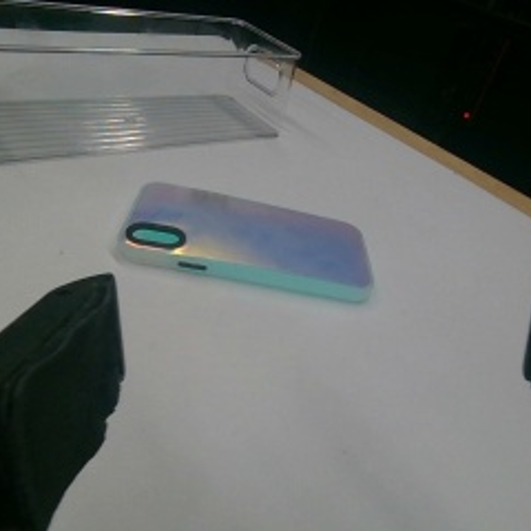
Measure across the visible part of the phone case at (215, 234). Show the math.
Actual size: about 14.3 cm
Endpoints: (129, 218), (368, 263)
Size in pixels = sqrt((368 - 129)^2 + (263 - 218)^2) = 243 px
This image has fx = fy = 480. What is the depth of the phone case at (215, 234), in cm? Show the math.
Depth = focal length * actual size / size in pixels = 480 * 14.3 / 243 = 28.2 cm
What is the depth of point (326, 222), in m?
0.319
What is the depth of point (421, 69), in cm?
149.3
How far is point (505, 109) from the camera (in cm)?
172.4
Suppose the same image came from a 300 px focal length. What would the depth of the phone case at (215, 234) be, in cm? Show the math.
Depth = focal length * actual size / size in pixels = 300 * 14.3 / 243 = 17.7 cm
